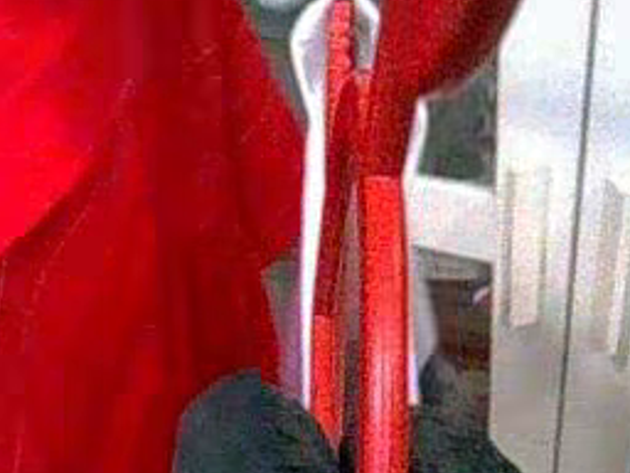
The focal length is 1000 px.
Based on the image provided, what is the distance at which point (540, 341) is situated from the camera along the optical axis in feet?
2.609

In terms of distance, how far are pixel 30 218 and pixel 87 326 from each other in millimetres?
29

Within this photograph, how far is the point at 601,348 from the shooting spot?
772 millimetres

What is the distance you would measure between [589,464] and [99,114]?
717 millimetres

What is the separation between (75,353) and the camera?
0.688 ft

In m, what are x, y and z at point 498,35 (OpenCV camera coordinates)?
(0.012, -0.012, 0.065)

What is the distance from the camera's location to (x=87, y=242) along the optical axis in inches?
8.28

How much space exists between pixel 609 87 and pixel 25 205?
0.546 m

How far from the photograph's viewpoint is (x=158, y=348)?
0.765ft

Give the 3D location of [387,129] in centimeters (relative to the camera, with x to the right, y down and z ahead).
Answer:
(0.5, -0.8, 7.5)

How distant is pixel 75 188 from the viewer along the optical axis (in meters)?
0.206

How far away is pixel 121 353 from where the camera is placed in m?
0.222

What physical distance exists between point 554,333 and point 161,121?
60.2 cm

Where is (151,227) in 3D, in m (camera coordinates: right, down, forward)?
(-0.038, -0.002, 0.230)

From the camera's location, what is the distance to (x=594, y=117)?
688 millimetres

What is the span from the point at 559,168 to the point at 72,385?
557 mm

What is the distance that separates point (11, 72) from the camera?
0.200 m
